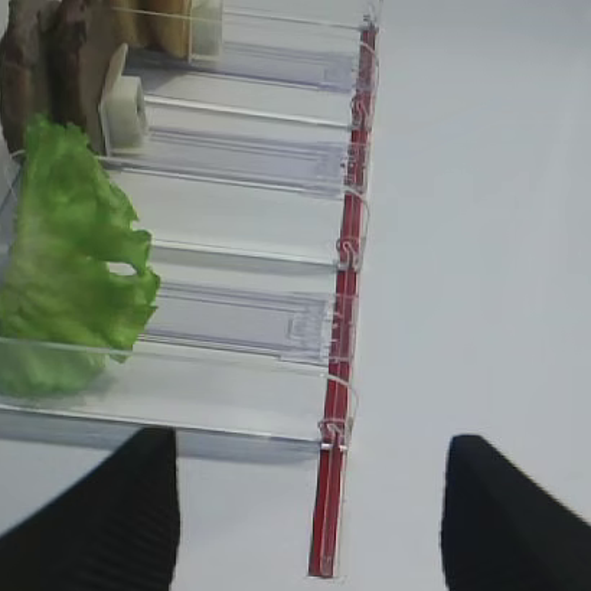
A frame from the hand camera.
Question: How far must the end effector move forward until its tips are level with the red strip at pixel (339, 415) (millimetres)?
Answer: 179 millimetres from the fingertips.

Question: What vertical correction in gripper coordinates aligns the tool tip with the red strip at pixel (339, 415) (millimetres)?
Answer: The up/down offset of the red strip at pixel (339, 415) from the tool axis, in the end effector's frame, is 90 millimetres down.

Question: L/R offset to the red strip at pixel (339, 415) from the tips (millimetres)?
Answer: 10 millimetres right to line up with the red strip at pixel (339, 415).

